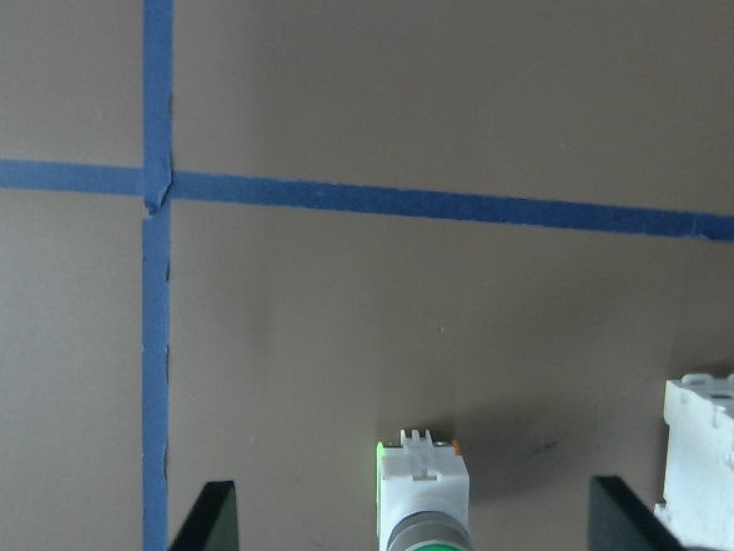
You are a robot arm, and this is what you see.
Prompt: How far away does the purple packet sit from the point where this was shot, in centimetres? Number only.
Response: Not in frame

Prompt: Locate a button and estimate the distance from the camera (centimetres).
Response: (425, 521), 17.6 cm

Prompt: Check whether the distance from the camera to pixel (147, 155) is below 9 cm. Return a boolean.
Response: False

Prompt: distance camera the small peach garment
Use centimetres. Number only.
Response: Not found

